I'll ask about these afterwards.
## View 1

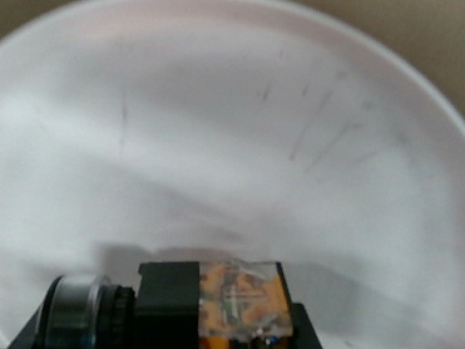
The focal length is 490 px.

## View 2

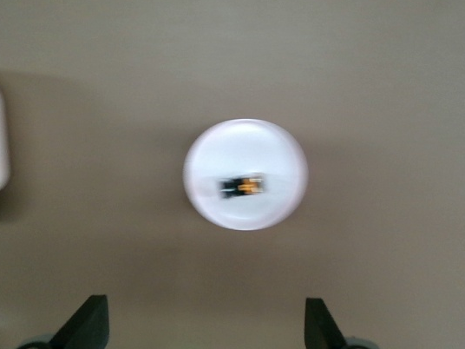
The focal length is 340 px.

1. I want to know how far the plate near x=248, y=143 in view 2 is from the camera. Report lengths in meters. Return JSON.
{"estimate_m": 0.543}
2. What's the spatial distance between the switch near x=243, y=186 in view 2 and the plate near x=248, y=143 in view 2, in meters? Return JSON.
{"estimate_m": 0.070}
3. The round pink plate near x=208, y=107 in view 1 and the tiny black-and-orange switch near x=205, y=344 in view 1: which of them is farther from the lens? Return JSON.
{"estimate": "round pink plate"}
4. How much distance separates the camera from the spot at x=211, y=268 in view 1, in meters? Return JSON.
{"estimate_m": 0.148}
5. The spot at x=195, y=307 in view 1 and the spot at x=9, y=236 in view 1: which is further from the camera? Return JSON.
{"estimate": "spot at x=9, y=236 in view 1"}
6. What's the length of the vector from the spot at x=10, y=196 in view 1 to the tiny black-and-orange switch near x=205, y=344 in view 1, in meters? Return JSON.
{"estimate_m": 0.084}
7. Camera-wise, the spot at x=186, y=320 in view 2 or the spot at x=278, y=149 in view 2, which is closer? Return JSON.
{"estimate": "spot at x=278, y=149 in view 2"}
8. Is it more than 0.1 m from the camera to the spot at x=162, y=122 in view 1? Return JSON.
{"estimate": true}
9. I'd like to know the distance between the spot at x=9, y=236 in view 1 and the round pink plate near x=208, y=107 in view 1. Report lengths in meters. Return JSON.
{"estimate_m": 0.084}
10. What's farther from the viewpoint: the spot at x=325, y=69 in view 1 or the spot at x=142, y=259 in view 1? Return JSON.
{"estimate": "spot at x=142, y=259 in view 1"}
